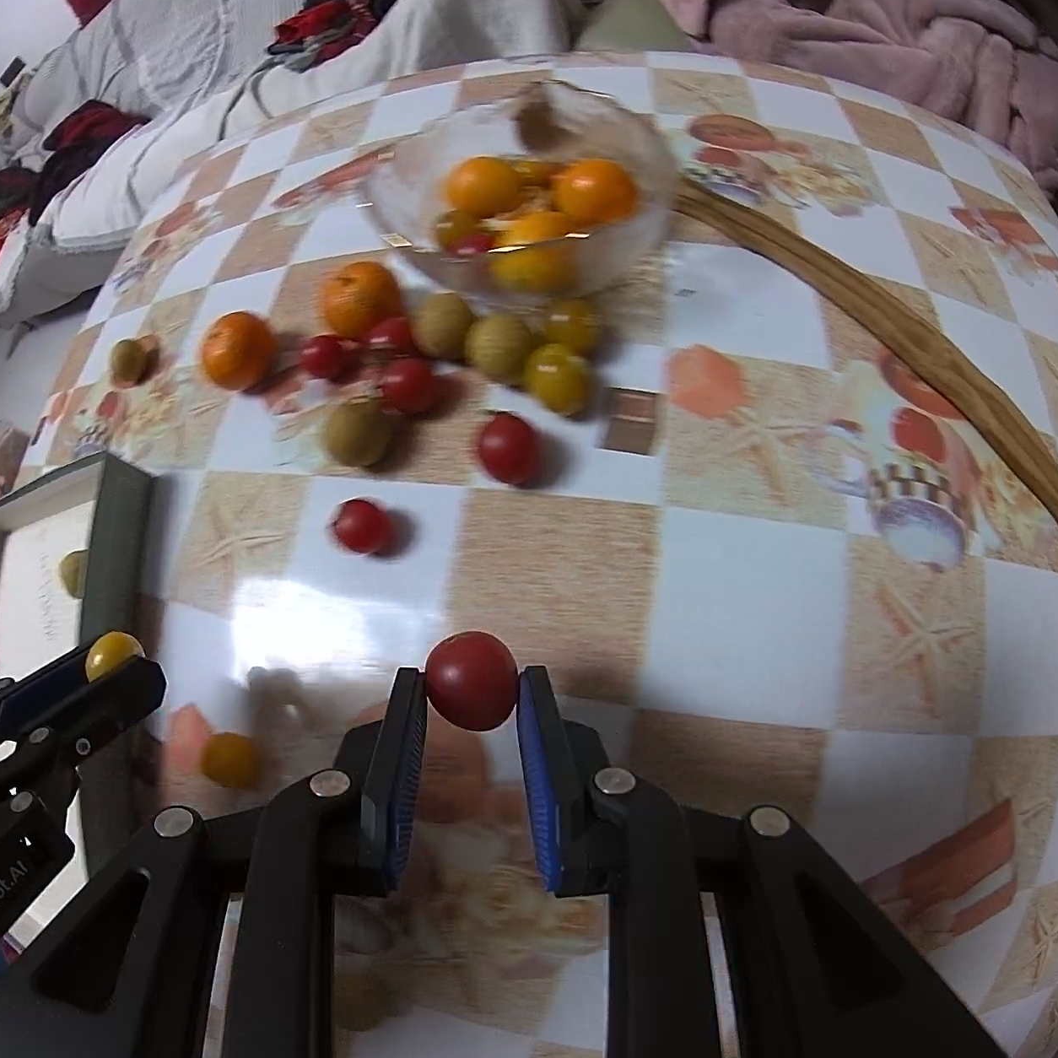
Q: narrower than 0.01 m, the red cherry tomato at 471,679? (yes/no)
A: no
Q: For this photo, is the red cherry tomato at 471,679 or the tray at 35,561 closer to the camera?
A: red cherry tomato
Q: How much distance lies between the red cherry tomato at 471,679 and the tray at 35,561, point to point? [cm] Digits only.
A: 31.7
